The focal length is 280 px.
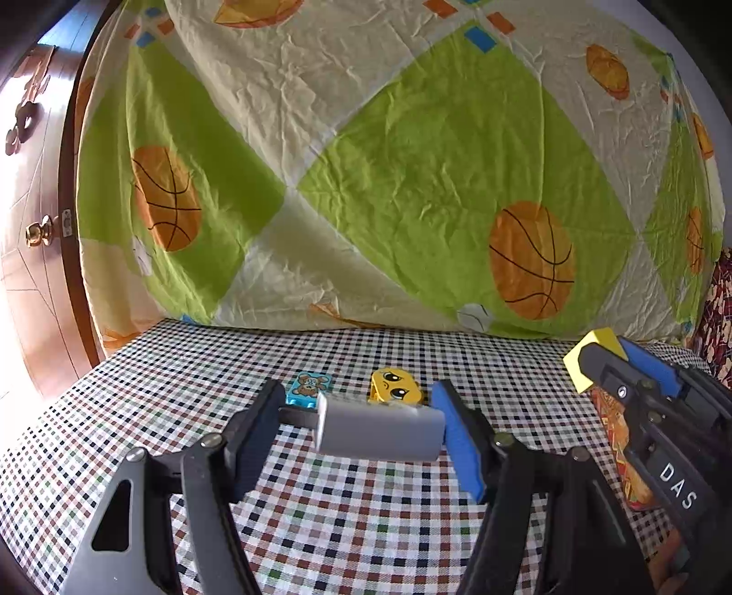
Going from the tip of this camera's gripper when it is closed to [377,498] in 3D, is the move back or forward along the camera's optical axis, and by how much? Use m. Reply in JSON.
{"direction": "forward", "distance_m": 0.035}

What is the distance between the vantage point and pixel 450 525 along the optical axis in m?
0.140

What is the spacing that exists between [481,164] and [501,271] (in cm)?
13.7

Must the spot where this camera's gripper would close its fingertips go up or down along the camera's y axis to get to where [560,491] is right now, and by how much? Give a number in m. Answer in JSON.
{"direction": "down", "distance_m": 0.018}

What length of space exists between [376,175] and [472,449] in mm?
294

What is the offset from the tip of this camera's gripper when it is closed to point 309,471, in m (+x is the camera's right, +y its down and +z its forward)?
(-0.036, 0.085, 0.056)

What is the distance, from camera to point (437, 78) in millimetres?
236

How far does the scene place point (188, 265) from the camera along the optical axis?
0.334 meters

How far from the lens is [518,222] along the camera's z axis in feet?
0.977

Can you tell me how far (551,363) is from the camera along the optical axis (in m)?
0.323

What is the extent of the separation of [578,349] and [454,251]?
22.2 centimetres

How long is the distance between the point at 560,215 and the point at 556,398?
9.30 inches

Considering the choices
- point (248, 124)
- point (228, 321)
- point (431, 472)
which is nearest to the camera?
point (431, 472)

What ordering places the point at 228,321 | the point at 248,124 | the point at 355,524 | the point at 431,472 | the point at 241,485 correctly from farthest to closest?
the point at 228,321
the point at 248,124
the point at 431,472
the point at 355,524
the point at 241,485

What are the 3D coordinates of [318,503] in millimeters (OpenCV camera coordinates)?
(-27, 131, 160)

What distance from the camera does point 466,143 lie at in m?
0.266

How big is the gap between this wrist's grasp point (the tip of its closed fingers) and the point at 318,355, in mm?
220

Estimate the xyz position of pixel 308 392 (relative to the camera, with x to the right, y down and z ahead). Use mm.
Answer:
(-42, 68, 231)

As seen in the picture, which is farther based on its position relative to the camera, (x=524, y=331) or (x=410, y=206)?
(x=524, y=331)

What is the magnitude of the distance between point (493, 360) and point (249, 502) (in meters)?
0.321

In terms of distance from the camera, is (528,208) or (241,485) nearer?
(241,485)

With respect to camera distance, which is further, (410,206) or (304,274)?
(304,274)

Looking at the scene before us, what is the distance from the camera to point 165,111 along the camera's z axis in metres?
0.249

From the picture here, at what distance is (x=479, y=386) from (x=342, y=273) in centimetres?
22.0

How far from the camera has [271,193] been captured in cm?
32.3

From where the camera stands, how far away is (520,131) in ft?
0.825

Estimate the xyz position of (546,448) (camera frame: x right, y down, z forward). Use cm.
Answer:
(17.4, 12.5, 19.4)
